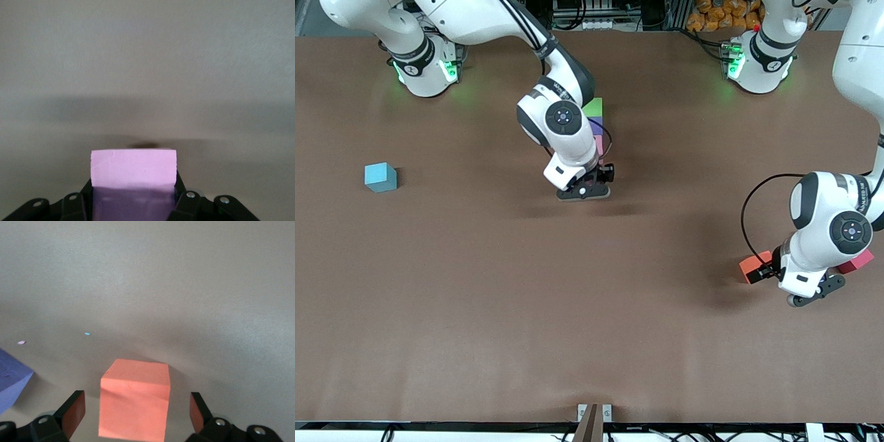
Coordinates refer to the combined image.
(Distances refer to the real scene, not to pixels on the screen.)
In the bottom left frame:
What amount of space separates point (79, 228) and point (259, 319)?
224 millimetres

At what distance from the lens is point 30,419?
0.769 ft

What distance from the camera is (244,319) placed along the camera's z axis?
7.97 inches

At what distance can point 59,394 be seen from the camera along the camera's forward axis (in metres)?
0.23

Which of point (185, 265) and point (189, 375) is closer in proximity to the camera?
point (185, 265)

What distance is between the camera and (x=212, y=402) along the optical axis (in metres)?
0.22

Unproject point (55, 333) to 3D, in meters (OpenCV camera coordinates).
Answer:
(-0.111, 0.000, 0.213)

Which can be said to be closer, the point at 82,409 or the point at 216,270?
the point at 82,409

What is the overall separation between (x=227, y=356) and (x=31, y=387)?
0.809ft

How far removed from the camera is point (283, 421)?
0.22 m

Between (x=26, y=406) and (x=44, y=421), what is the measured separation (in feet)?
0.55

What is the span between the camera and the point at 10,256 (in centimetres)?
19.9

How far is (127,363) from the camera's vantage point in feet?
0.67

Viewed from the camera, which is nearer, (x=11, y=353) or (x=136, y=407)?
(x=136, y=407)

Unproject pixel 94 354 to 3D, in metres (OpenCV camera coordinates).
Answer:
(-0.066, 0.026, 0.216)

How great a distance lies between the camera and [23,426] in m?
0.10

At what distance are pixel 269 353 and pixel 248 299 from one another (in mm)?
69
